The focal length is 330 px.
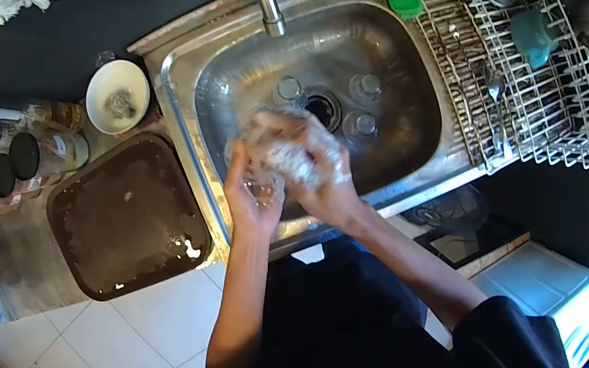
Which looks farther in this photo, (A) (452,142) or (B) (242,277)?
(A) (452,142)

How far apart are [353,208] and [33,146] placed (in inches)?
22.05

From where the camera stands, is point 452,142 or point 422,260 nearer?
point 422,260

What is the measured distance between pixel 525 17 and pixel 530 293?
0.72m

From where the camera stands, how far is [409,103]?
26.97 inches

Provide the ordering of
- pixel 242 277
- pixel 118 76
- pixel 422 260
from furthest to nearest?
pixel 118 76 > pixel 242 277 > pixel 422 260

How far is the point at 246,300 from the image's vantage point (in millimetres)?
392

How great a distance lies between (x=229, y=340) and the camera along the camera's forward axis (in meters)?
0.37

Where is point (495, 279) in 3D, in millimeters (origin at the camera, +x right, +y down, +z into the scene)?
(643, 304, 858)

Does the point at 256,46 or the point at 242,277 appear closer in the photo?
the point at 242,277

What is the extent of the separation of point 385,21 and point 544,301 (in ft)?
2.72

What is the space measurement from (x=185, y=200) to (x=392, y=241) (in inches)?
16.89

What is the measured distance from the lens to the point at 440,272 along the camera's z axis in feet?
1.16

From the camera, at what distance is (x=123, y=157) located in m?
0.63

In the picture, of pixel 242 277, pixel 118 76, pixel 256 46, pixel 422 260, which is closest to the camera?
pixel 422 260

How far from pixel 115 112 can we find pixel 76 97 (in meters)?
0.13

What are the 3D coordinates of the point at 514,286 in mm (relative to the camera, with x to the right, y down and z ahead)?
(670, 311, 783)

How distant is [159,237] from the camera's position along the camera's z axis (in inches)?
25.45

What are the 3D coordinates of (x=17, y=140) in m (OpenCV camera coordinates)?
(-0.530, -0.082, 0.453)

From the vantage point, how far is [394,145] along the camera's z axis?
728mm

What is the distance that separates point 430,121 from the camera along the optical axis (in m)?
0.67

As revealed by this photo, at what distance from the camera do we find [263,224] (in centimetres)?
40.7

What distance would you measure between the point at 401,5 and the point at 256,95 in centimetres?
37.3
